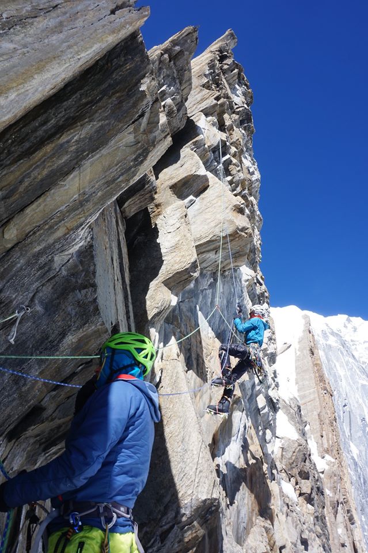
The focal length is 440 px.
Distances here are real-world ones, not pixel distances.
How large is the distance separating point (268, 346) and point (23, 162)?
25320mm

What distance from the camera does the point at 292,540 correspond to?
19766 mm

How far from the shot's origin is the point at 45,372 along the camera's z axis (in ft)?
17.2

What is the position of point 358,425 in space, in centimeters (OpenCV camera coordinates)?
(2510, 2142, 6325)

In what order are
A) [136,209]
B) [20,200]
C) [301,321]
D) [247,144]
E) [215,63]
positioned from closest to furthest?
1. [20,200]
2. [136,209]
3. [215,63]
4. [247,144]
5. [301,321]

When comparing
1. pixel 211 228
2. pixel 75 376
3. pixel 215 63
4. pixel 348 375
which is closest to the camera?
pixel 75 376

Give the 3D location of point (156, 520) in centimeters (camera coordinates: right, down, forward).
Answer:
(-46, 403, 727)

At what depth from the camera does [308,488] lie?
26.0 meters

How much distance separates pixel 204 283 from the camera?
13.2 meters

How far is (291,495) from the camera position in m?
23.7

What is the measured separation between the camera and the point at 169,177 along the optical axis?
11852mm

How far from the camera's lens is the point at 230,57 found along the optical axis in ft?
77.3

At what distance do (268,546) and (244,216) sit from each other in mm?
10818

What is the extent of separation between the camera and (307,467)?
2738cm

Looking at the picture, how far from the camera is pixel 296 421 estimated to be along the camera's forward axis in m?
31.7

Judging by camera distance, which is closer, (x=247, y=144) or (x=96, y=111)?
(x=96, y=111)

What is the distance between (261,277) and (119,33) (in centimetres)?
2587

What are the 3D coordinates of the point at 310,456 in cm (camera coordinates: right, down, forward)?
(864, 1227, 2997)

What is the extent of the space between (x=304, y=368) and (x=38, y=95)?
4806 cm

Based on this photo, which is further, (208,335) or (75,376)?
(208,335)

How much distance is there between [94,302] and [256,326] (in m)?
7.32

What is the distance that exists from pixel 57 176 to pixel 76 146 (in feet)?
1.26

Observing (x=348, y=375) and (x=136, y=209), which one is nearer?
(x=136, y=209)
